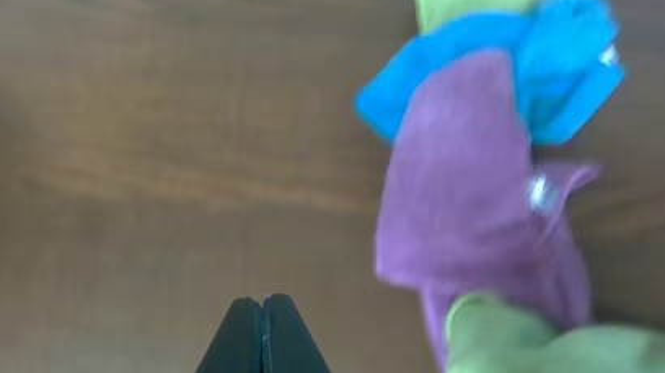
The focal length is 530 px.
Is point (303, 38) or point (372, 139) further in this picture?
point (303, 38)

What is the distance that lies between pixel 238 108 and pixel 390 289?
0.657ft

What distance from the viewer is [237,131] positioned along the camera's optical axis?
454 mm

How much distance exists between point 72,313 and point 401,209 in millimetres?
253

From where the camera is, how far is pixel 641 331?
369 millimetres

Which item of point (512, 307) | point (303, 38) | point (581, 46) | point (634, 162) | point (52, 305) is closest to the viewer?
point (512, 307)

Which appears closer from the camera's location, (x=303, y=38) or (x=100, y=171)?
(x=100, y=171)

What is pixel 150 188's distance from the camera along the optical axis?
42.3 cm

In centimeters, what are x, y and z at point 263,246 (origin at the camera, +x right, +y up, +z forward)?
(-5.4, -4.6, 40.9)

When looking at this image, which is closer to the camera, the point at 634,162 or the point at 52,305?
the point at 52,305

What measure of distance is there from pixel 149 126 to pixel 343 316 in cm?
23.0

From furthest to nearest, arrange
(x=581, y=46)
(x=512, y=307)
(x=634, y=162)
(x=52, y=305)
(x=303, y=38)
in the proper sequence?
(x=303, y=38) > (x=634, y=162) > (x=581, y=46) > (x=52, y=305) > (x=512, y=307)

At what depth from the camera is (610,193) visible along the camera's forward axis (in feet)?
1.475

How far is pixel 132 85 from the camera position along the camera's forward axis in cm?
46.9

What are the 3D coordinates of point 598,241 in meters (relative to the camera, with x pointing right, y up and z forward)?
(0.196, -0.040, 0.430)

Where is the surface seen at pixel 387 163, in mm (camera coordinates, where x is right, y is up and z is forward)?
(43, 19, 447)

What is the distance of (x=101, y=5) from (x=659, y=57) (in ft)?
1.767

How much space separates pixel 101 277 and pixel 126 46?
0.233 meters

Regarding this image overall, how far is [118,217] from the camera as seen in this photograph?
0.410 m

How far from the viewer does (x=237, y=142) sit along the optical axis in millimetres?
449

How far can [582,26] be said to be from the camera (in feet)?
1.380

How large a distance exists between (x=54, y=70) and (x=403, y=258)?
36.4 centimetres

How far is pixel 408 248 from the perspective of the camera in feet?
1.274
